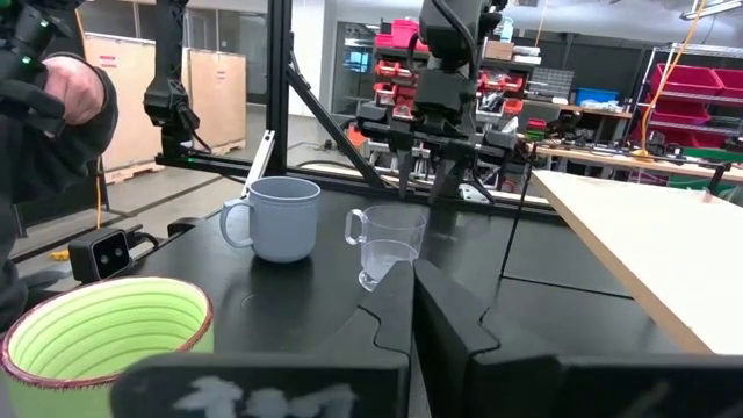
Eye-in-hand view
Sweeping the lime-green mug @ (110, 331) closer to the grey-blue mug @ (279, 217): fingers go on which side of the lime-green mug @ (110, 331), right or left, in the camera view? left
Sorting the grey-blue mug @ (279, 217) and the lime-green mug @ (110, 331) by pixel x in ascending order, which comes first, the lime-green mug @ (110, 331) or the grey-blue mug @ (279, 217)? the lime-green mug
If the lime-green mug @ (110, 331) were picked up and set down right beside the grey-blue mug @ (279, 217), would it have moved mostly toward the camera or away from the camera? away from the camera
